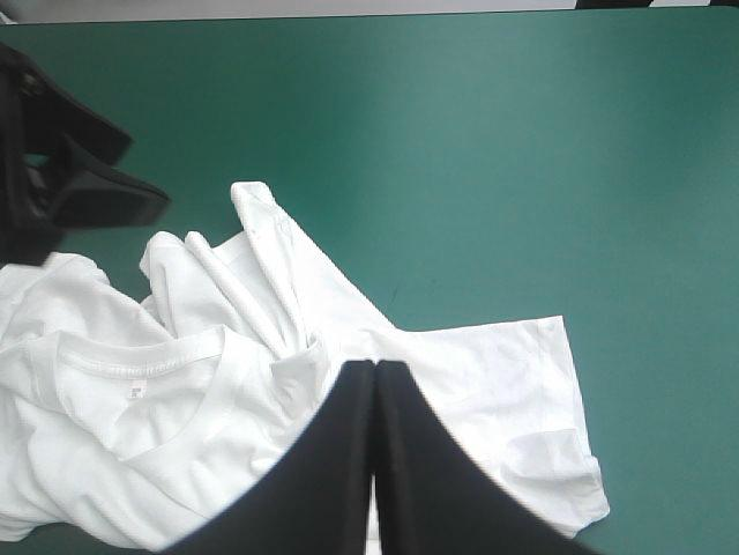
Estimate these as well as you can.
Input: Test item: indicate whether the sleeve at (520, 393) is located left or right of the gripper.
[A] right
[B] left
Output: [A]
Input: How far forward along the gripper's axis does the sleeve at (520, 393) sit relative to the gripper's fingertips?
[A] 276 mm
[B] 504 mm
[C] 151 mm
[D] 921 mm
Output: [A]
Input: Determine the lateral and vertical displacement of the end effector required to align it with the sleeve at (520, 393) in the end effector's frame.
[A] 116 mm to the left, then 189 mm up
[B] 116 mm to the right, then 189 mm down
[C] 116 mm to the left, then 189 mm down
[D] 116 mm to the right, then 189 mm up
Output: [B]
